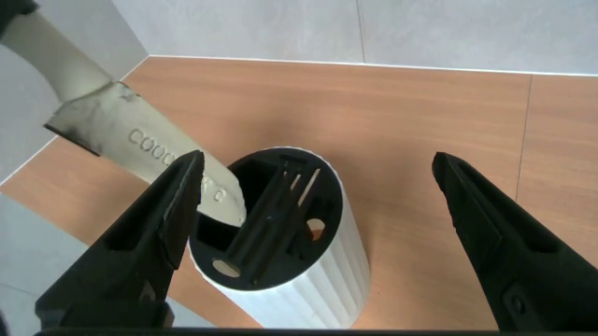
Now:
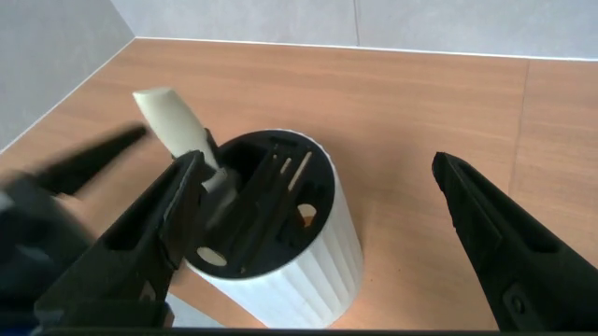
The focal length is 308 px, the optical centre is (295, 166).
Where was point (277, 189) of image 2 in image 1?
[288, 205]
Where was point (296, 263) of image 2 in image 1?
[306, 275]
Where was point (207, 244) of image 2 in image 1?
[222, 257]
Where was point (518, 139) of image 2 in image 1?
[522, 153]
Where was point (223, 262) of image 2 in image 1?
[237, 274]
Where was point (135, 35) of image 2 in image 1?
[148, 53]
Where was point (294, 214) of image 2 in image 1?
[304, 228]
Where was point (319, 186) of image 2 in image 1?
[327, 201]
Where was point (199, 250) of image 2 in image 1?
[214, 263]
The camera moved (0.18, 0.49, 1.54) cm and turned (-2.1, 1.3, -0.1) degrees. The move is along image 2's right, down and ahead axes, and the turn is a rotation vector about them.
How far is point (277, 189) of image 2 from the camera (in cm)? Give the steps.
Same point in image 1: (288, 205)
Lens distortion: small
Corrected for the turn = (288, 205) rotated by (2.1, -1.3, 0.1) degrees = (281, 194)
Shift in y = 194 - 189 = 5 px, too small to triangulate
Depth by eye: about 25.8 cm
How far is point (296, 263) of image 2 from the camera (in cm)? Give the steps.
Same point in image 1: (306, 275)
Lens distortion: small
Corrected for the turn = (306, 275) rotated by (2.1, -1.3, 0.1) degrees = (299, 262)
Shift in x = 299 - 296 = 3 px, too small to triangulate
Depth by eye: about 21.8 cm
